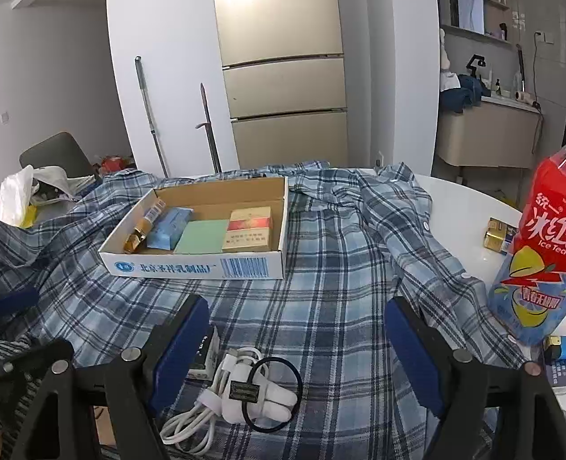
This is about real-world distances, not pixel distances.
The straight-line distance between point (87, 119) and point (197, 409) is one hundred thirty-eight inches.
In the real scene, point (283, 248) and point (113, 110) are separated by one hundred forty-eight inches, point to point.
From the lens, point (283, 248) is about eleven inches away.
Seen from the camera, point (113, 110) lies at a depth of one hundred twelve inches.
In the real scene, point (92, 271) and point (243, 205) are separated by ten inches, point to point.
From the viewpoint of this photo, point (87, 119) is ninety-six inches away.
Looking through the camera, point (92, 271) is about thirteen inches away.
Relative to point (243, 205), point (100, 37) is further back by seventy-two inches.
